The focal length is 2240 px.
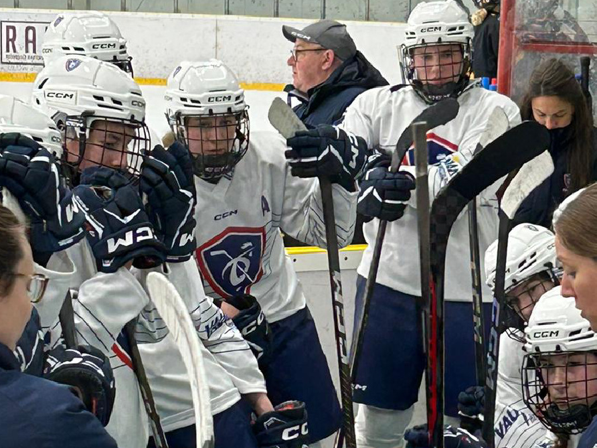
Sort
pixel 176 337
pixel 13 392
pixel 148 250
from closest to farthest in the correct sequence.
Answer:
1. pixel 13 392
2. pixel 176 337
3. pixel 148 250

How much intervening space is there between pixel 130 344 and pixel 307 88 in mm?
4018

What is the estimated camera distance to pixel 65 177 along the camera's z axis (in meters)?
4.11

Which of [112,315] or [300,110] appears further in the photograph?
[300,110]

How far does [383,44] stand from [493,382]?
13.6 m

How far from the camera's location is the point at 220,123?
15.8 ft

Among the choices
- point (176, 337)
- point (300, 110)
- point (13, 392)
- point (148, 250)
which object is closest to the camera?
point (13, 392)

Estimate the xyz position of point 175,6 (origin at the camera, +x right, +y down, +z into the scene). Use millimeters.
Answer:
(-995, -1763, 18194)

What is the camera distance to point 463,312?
5821mm

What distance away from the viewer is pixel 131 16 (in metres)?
17.4

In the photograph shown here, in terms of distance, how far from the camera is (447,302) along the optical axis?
5814 mm

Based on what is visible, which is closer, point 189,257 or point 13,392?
point 13,392

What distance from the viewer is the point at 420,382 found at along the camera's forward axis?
5948 millimetres

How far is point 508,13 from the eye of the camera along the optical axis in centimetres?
822

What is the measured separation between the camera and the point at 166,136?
494 centimetres

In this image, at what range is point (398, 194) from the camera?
523 centimetres

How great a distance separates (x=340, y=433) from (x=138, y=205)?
1852 mm

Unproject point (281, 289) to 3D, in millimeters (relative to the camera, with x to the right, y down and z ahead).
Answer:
(-42, 160, 5486)

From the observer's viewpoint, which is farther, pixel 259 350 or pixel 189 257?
pixel 259 350

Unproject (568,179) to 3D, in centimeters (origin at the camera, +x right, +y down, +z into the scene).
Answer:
(75, -12, 624)

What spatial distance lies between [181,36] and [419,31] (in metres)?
11.9

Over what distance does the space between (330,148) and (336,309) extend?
51 cm

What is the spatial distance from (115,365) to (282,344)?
1589mm
